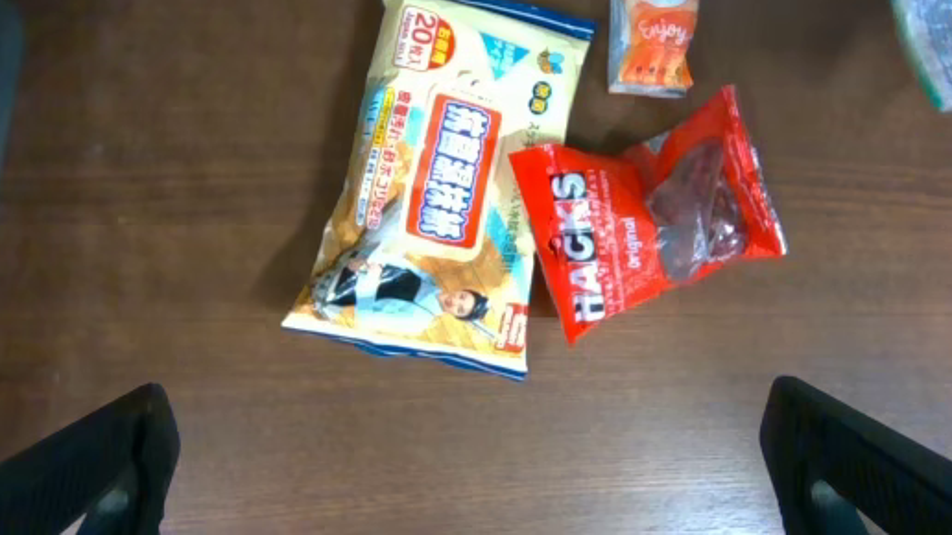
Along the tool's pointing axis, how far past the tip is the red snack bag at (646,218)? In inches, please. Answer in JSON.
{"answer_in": 9.2}
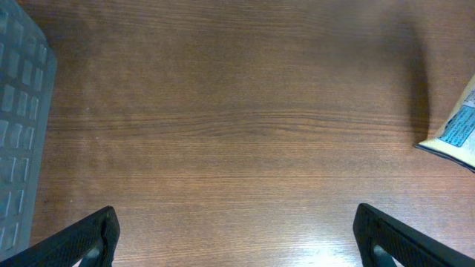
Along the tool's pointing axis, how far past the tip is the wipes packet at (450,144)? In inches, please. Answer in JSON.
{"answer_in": 9.6}
